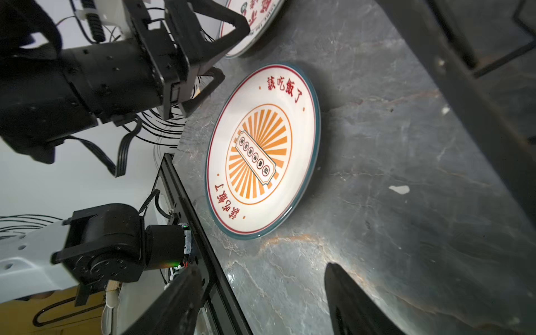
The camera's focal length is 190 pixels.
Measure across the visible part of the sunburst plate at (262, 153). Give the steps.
Actual span ≈ 18.8 cm
Opposite edges: (239, 238), (286, 64)
Apparent span = √((286 − 239)² + (238 − 64)²) = 180 px
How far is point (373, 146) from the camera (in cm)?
14.6
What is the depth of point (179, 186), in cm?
42.4
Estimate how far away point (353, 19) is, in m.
0.182
